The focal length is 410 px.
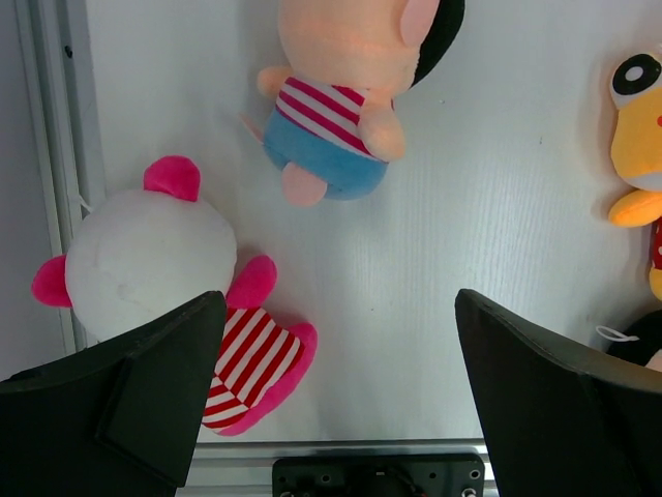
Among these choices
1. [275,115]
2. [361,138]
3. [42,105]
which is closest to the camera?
[361,138]

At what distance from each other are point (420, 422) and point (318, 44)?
32.7 cm

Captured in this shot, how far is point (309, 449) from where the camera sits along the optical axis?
378mm

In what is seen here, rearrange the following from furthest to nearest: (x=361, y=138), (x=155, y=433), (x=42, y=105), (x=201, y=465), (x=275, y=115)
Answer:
(x=201, y=465), (x=42, y=105), (x=275, y=115), (x=361, y=138), (x=155, y=433)

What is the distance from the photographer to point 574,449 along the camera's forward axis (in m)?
0.073

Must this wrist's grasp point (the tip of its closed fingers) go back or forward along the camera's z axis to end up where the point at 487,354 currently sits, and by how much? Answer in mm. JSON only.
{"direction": "back", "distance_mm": 33}

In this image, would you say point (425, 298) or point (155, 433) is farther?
point (425, 298)

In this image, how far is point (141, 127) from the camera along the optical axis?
0.311 metres

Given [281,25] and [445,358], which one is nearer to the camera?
[281,25]

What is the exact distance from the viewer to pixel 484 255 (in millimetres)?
343

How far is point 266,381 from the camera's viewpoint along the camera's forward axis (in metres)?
0.283

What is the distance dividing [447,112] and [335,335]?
0.207m

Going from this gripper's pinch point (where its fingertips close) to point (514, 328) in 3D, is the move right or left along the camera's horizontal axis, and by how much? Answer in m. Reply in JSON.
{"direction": "right", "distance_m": 0.044}

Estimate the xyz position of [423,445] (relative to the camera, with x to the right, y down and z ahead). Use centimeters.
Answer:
(8.3, 18.6, 38.1)

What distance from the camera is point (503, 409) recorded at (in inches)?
4.15

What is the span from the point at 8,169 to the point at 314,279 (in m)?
0.260

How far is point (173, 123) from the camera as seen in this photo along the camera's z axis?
0.311 metres

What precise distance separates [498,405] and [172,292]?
214 mm

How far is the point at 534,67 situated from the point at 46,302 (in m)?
0.395

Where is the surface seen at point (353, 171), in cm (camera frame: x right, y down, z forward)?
(1.0, -4.8, 24.8)

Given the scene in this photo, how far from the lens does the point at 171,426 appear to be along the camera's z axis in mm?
103

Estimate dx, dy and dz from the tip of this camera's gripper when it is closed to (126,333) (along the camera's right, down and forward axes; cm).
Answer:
(-5.3, 0.2, -4.9)

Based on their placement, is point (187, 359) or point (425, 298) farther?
point (425, 298)

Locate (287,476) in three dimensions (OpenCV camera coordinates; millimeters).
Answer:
(-46, 212, 374)

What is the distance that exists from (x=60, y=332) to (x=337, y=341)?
10.63 inches

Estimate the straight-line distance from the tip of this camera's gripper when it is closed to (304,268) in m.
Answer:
0.192

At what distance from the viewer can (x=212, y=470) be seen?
1.238 ft
